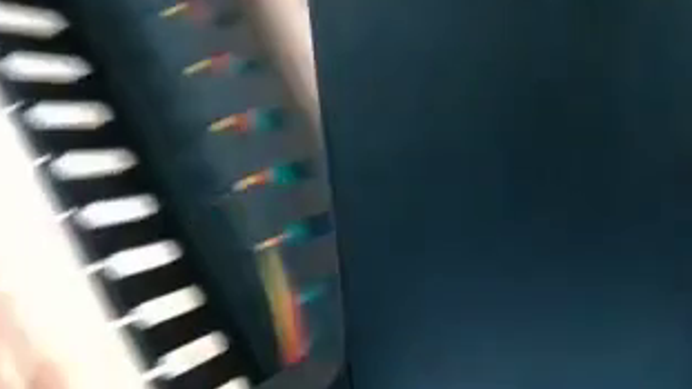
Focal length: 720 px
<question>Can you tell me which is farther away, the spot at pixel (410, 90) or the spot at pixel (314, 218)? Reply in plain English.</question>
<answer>Probably the spot at pixel (314, 218).</answer>
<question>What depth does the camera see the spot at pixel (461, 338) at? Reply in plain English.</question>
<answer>Roughly 8.9 cm from the viewpoint.</answer>
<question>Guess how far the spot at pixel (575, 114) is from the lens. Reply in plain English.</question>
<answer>Roughly 7.9 cm from the viewpoint.</answer>
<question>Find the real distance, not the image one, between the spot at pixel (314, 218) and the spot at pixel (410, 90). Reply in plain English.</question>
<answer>Looks like 10.9 cm.</answer>
